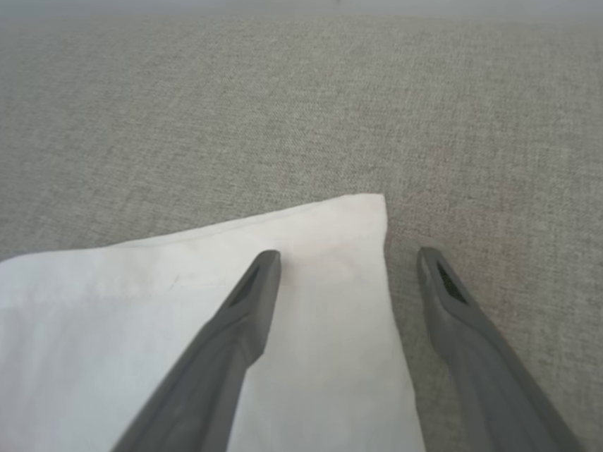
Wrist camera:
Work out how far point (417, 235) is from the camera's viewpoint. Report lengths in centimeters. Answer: It's roughly 10.2 cm from the lens.
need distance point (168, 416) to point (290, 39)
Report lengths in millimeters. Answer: Around 161 mm.
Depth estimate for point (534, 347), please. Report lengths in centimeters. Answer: Approximately 7.6 cm.
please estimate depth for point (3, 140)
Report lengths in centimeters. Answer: 19.1 cm.
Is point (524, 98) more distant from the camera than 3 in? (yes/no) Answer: Yes.
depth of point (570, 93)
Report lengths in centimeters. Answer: 10.9 cm, roughly.
